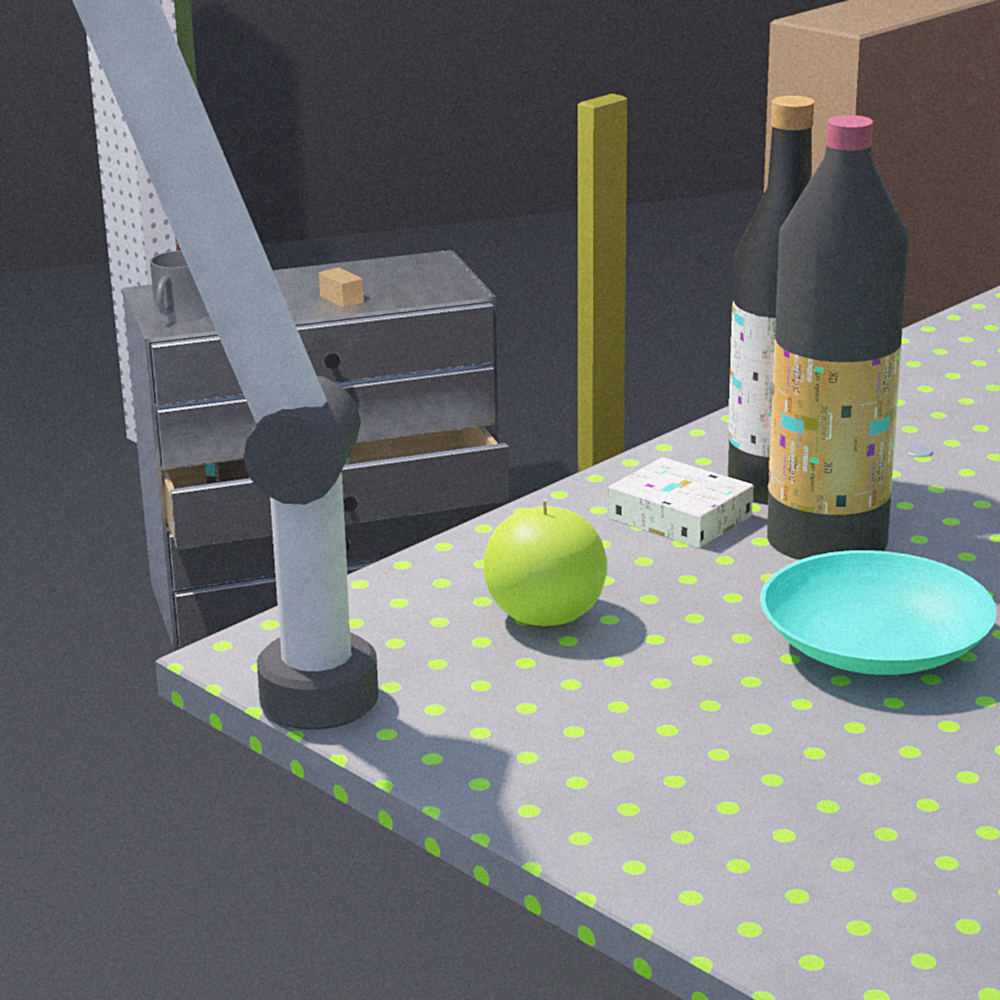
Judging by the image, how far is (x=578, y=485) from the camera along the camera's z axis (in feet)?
5.344

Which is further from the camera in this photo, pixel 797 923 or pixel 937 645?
pixel 937 645

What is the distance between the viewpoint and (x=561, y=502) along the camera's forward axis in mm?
1601

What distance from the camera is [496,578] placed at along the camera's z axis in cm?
139.5

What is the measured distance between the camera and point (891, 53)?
2777 mm

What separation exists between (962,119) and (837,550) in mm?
1613

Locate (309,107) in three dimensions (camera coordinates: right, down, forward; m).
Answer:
(-0.438, -0.902, 4.825)

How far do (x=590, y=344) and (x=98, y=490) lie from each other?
927 mm

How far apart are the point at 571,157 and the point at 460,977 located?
9.760 feet

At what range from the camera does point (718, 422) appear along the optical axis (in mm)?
1737

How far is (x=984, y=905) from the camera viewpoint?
113.1cm

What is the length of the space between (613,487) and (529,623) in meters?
0.189

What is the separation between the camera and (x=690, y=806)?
4.010 feet

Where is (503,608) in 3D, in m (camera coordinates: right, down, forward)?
(0.002, 0.073, 1.408)

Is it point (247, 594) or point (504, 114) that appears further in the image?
point (504, 114)

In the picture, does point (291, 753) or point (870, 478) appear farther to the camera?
point (870, 478)

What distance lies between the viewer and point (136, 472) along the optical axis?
3.755 m
